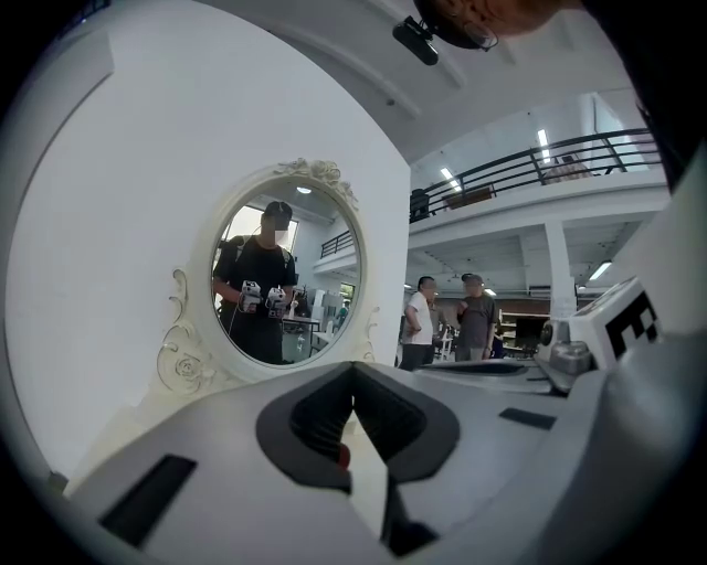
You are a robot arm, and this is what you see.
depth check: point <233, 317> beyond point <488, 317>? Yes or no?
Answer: no
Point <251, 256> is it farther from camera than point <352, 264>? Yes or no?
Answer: no
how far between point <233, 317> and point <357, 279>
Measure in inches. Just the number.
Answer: 16
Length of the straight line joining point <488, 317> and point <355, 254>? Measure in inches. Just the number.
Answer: 76
